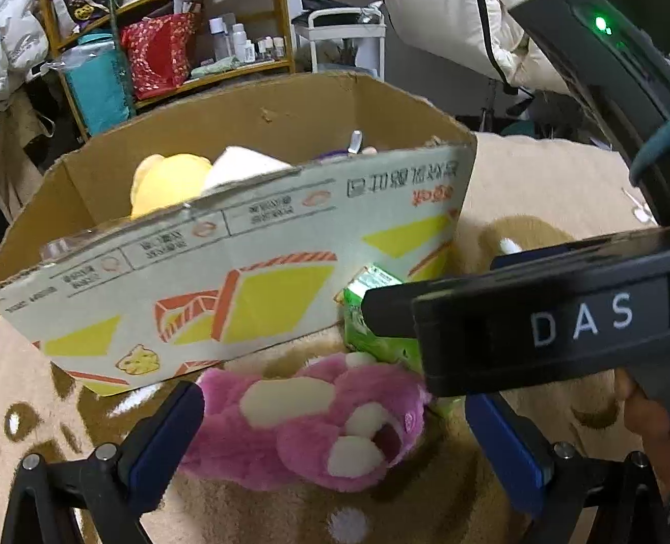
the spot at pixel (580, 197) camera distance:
28.2cm
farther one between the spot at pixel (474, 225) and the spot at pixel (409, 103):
The spot at pixel (474, 225)
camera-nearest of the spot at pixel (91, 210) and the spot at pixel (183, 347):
The spot at pixel (183, 347)
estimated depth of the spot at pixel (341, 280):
15.8cm
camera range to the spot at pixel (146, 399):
15.9cm
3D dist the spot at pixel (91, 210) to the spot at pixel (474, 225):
32.0cm
